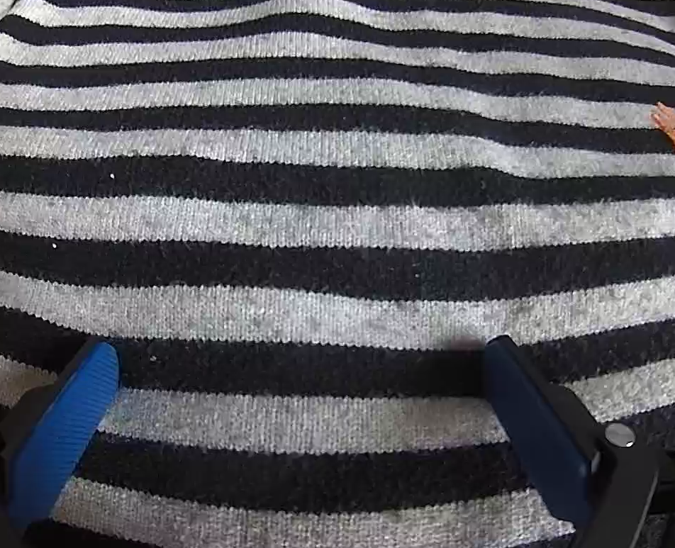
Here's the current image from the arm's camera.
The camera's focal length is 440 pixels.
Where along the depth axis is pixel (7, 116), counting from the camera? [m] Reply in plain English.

Pixel (7, 116) has a depth from the camera of 0.124 meters.

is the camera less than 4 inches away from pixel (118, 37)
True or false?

false

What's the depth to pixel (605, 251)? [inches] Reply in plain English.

Pixel (605, 251) is at a depth of 4.6 inches.

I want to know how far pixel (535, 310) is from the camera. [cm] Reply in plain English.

Pixel (535, 310) has a depth from the camera of 10.8 centimeters.

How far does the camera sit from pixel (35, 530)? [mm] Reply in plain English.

Pixel (35, 530) has a depth from the camera of 79 millimeters.

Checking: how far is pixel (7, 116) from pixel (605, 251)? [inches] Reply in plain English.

The distance of pixel (7, 116) from pixel (605, 251) is about 8.5 inches.

